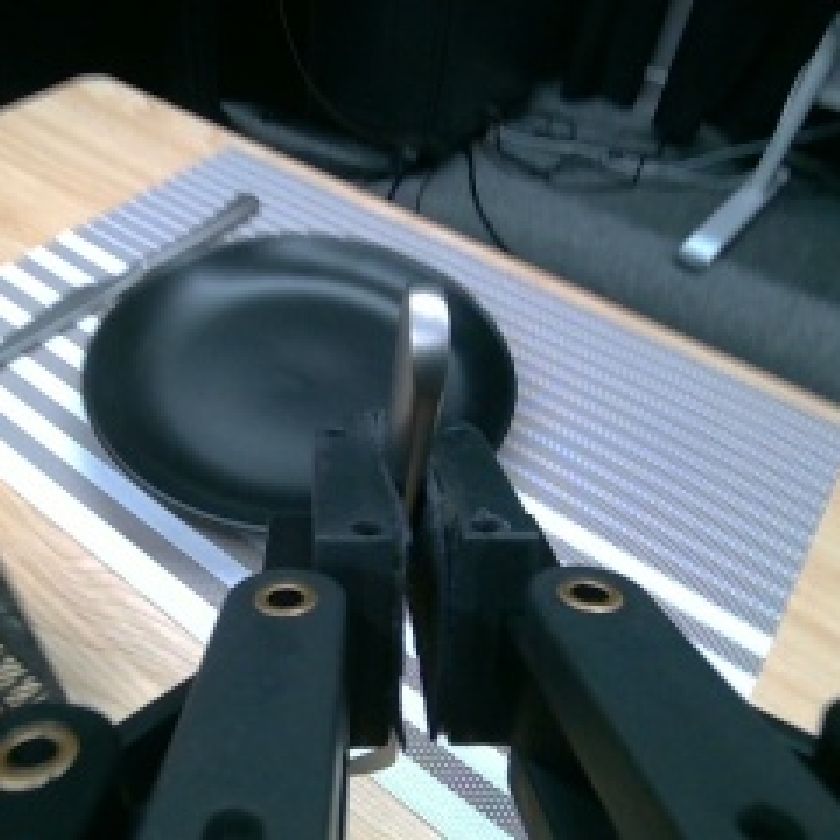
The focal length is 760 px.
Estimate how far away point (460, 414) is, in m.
0.374
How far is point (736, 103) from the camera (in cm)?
183.3
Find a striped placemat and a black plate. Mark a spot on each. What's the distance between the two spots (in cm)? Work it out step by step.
Striped placemat: at (670, 467), depth ≈ 37.5 cm
Black plate: at (243, 348), depth ≈ 40.5 cm
Offset in the image plane ≈ 22.3 cm
Depth offset = 40.5 - 37.5 = 3.0 cm
Straight-line distance = √(offset in the image plane² + depth offset²) = √(22.3² + 3.0²) = 22.5 cm
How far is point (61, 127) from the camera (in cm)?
57.6
